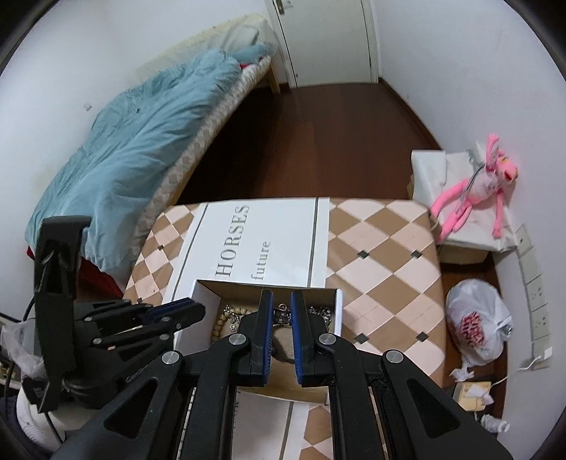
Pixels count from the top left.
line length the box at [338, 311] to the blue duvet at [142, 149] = 610 mm
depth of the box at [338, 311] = 199 mm
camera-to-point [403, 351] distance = 215 mm
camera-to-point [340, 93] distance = 1592 mm
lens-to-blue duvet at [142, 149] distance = 474 mm
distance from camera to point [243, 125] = 1563 mm
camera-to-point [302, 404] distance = 210 mm
